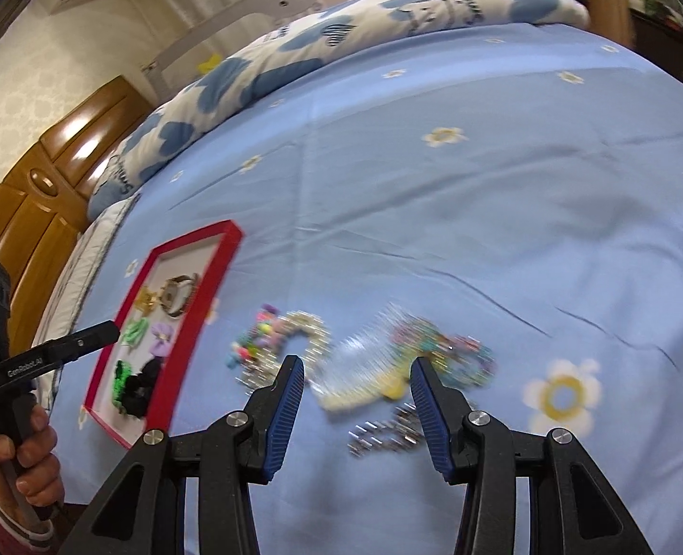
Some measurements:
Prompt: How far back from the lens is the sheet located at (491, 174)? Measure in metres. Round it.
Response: approximately 0.24 m

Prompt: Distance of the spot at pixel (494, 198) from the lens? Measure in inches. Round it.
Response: approximately 9 in

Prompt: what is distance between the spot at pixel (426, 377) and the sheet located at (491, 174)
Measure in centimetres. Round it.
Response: approximately 23 cm

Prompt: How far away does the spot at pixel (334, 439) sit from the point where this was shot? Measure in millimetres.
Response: approximately 165 mm

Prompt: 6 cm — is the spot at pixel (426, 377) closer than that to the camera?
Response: nope

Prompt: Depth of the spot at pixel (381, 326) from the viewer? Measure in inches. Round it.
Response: approximately 8 in

